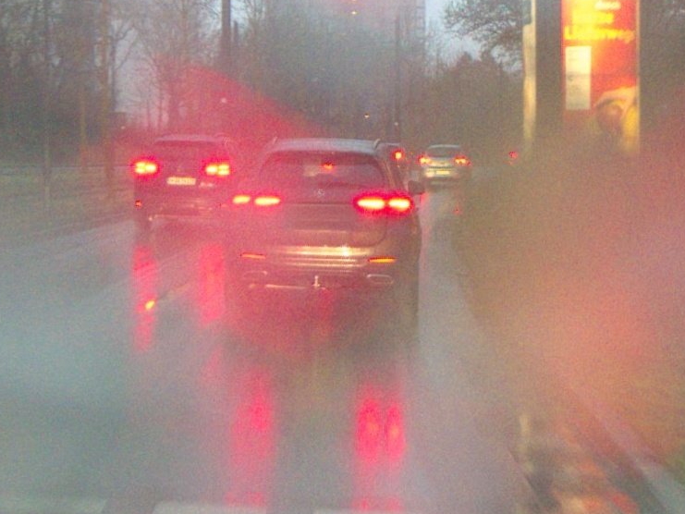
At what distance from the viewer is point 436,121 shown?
13.1 metres

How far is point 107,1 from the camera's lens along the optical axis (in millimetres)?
32206

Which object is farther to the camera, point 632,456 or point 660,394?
point 660,394

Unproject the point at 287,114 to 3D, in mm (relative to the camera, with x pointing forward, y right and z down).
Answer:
(13206, -490, -1207)

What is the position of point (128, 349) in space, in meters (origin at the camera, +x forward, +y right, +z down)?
(12.97, -1.85, 0.77)

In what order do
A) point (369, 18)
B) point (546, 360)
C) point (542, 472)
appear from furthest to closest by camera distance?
point (369, 18)
point (546, 360)
point (542, 472)

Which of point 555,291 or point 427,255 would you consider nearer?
point 427,255

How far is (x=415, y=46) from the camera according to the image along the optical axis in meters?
13.1

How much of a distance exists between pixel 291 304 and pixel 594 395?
4.37 metres

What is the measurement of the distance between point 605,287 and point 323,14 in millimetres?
4101

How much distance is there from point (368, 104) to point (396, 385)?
2.36 m

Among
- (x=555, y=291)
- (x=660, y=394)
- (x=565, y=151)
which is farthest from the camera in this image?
(x=565, y=151)

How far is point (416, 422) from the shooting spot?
43.1 ft

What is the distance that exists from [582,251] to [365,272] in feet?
19.1

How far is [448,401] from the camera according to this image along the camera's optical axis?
43.0 ft

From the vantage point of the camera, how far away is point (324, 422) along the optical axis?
43.1ft

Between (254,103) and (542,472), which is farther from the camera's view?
(254,103)

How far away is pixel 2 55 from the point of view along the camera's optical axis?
172 feet

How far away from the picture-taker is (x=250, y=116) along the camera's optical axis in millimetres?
13140

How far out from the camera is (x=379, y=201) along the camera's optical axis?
1318 centimetres

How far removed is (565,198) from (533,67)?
5.27 feet

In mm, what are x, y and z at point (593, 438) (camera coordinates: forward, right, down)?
(8471, 1395, 959)

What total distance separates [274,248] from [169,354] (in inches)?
50.4
